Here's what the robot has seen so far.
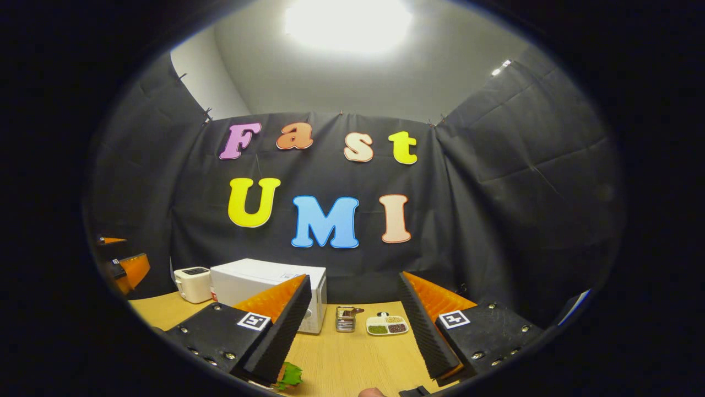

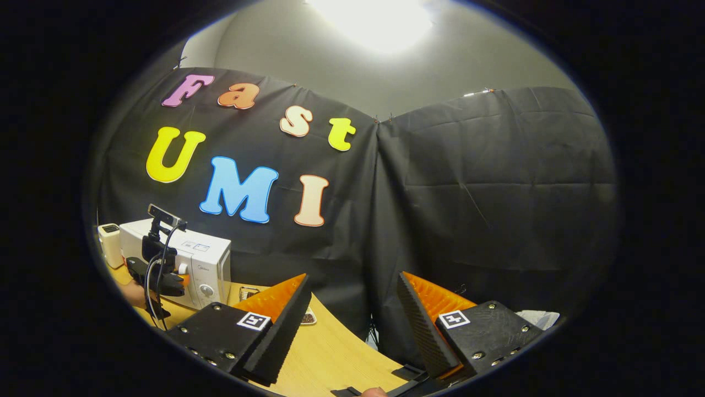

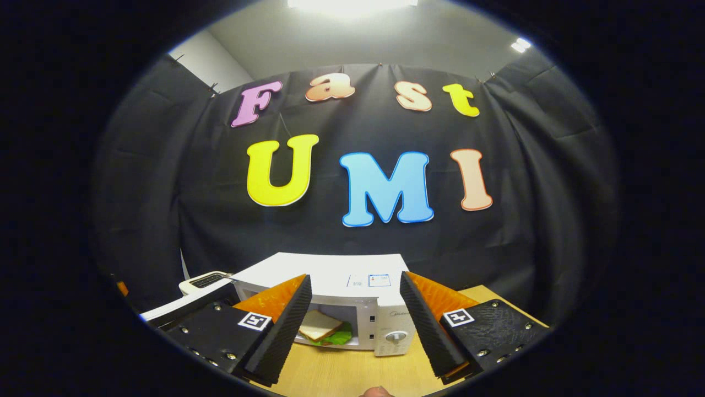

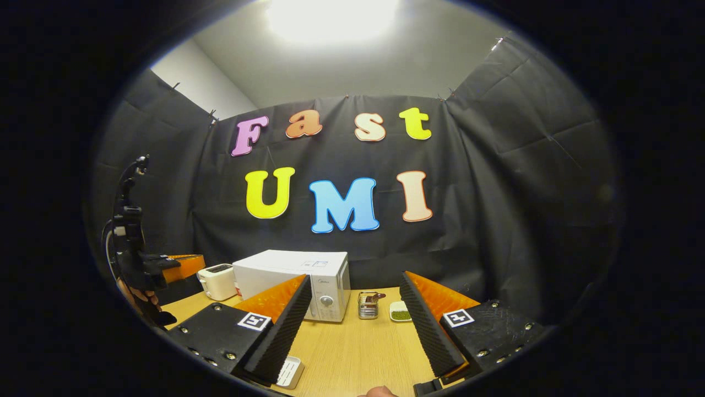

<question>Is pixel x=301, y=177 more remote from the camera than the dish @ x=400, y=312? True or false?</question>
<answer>true</answer>
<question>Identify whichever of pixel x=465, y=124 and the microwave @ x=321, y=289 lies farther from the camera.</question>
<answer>pixel x=465, y=124</answer>
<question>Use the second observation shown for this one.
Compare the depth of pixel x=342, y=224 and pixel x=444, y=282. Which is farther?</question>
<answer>pixel x=342, y=224</answer>
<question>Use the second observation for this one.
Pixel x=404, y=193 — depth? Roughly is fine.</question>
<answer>~35in</answer>
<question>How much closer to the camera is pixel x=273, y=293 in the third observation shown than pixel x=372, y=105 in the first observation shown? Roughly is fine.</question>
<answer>77in</answer>
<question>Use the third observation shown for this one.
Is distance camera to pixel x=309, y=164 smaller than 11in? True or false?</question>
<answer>false</answer>
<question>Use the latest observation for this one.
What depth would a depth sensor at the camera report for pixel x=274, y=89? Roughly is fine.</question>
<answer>~71in</answer>
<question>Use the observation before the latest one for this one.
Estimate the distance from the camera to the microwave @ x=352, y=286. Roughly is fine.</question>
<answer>~12in</answer>
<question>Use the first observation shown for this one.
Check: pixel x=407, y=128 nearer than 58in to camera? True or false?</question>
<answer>true</answer>
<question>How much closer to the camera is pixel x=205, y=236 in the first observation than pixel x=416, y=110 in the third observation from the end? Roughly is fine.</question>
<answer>6in</answer>
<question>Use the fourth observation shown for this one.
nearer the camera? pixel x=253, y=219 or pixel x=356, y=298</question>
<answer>pixel x=356, y=298</answer>
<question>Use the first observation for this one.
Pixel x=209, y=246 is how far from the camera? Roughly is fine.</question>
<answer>~29in</answer>
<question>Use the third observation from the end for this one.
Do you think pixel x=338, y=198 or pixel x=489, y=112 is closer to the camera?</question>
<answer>pixel x=489, y=112</answer>
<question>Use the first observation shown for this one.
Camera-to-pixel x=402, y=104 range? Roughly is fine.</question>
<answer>~79in</answer>
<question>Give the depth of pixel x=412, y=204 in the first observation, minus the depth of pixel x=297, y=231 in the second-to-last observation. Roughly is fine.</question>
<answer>14in</answer>
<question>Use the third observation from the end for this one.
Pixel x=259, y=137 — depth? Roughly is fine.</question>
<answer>~30in</answer>
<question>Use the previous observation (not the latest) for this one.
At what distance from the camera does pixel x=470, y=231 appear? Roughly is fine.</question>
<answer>~24in</answer>
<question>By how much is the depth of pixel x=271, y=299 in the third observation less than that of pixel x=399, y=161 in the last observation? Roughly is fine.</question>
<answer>33in</answer>
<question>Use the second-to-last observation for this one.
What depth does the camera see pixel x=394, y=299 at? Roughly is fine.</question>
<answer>~10in</answer>
